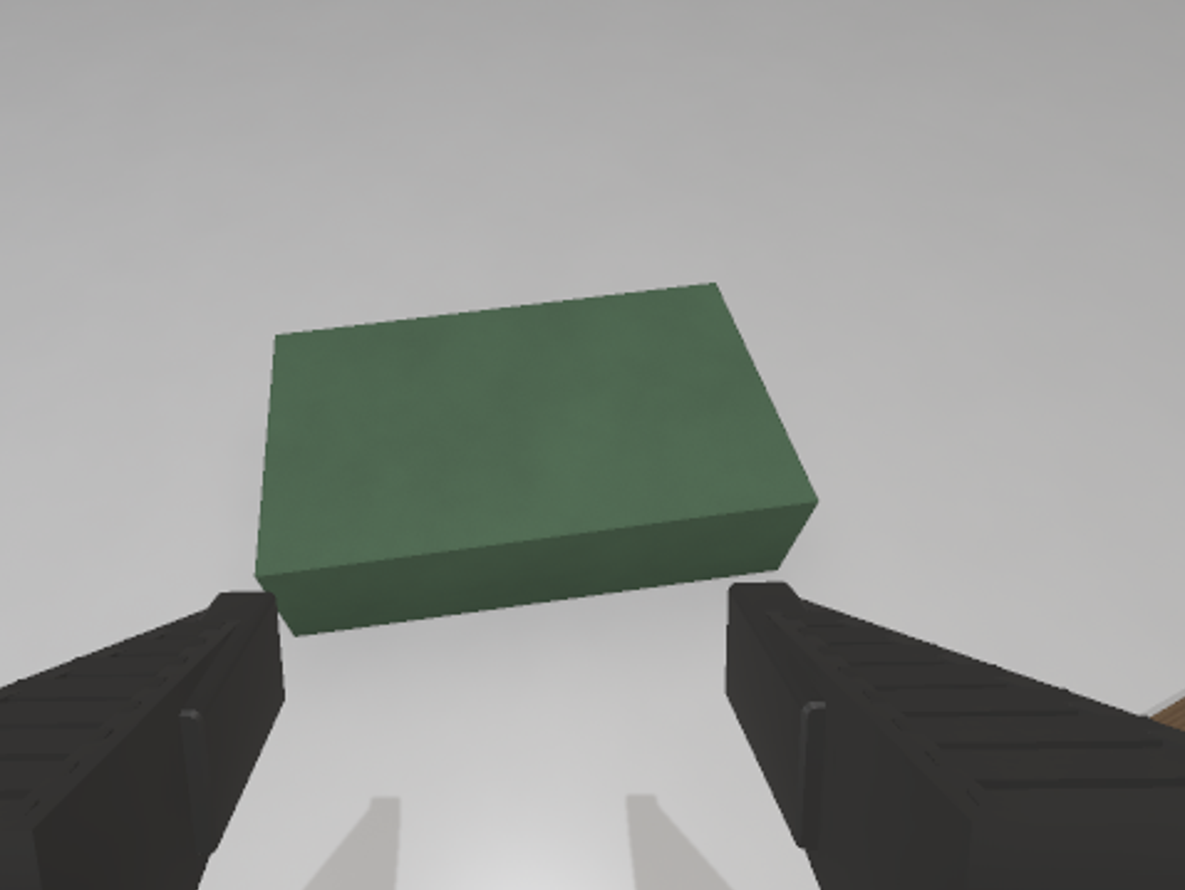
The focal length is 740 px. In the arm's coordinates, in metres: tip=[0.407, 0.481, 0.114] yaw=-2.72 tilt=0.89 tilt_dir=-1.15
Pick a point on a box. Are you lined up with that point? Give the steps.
Box: at (519, 459)
Where the gripper would land, going straight down: (515, 825)
Offset right in the image ≈ 0.005 m
Offset up in the image ≈ 0.101 m
Image right, in the arm's axes = (cos(yaw), sin(yaw)) = (cos(-2.72), sin(-2.72)) = (-0.912, -0.409)
Image up, in the arm's axes = (-sin(yaw), cos(yaw)) = (0.409, -0.912)
Move = offset right * image right + offset up * image up = 0.005 * (-0.912, -0.409) + 0.101 * (0.409, -0.912) = (0.037, -0.094) m
Goal = tip + move = (0.407, 0.481) + (0.037, -0.094) = (0.444, 0.387) m
Distance to move = sqrt(0.037^2 + (-0.094)^2) = 0.101 m
Lined up (within 0.02 m)? 0.101 >= 0.02, so no
